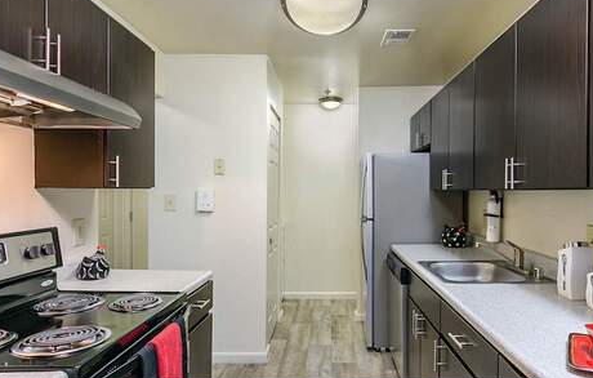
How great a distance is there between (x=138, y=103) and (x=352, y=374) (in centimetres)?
233

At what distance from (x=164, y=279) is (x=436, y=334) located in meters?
1.36

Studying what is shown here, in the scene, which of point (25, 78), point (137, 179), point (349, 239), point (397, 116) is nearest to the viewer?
point (25, 78)

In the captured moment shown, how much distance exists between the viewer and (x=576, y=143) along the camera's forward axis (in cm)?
128

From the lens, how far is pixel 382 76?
375 cm

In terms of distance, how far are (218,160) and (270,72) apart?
85cm

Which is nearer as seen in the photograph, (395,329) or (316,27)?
(316,27)

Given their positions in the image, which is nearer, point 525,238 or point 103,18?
point 103,18

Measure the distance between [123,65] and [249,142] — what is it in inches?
54.3

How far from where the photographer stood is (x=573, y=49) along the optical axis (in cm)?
129

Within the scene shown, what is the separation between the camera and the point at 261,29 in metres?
2.75

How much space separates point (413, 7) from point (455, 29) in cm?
47

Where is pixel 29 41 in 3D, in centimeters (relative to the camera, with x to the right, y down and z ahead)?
(-88, -48, 145)

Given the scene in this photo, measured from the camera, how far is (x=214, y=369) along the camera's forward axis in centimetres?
324

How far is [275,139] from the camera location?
161 inches

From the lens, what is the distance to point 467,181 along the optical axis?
2387 mm

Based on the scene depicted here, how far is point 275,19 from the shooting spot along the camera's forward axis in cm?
259

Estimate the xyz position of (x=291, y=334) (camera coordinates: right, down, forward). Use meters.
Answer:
(-0.03, 1.37, 3.99)

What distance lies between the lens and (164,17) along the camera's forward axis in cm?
264

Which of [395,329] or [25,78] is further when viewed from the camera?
[395,329]

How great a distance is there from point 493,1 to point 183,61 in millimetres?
2265

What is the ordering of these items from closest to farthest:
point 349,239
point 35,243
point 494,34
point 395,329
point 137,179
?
1. point 35,243
2. point 137,179
3. point 494,34
4. point 395,329
5. point 349,239

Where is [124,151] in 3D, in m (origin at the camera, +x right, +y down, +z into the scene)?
(-0.82, -0.18, 2.09)
